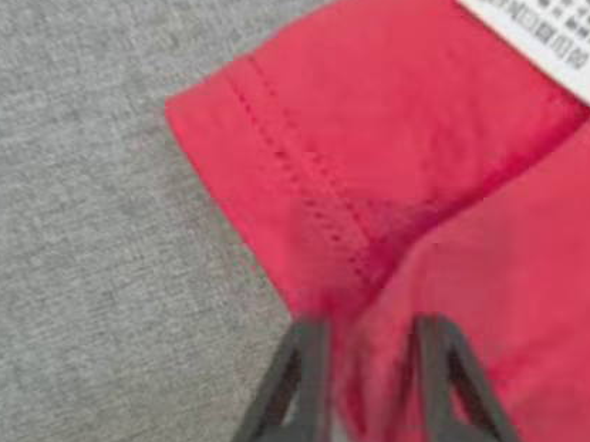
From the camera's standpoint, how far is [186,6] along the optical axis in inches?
5.58

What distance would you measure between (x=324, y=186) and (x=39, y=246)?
0.188ft

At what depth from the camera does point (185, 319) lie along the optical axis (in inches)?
5.63

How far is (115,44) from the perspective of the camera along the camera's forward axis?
142mm

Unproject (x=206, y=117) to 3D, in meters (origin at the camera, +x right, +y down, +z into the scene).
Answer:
(-0.016, -0.019, 0.132)

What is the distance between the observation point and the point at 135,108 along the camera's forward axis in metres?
0.142

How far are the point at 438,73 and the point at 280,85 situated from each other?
0.029 meters

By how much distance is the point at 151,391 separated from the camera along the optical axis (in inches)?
5.64

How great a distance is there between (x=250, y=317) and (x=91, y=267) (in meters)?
0.032

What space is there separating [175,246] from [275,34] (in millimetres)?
45

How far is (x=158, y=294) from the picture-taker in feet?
0.469

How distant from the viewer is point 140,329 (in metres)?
0.143

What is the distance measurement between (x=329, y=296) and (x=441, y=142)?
0.115 ft

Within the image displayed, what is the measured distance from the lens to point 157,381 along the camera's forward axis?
0.470 feet

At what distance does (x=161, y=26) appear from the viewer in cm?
14.2

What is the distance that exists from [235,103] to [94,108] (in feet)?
0.096

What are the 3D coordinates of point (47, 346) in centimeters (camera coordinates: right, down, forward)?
(-4.8, 2.5, 14.3)

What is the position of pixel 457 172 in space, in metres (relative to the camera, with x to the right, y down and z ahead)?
(0.030, -0.009, 0.128)
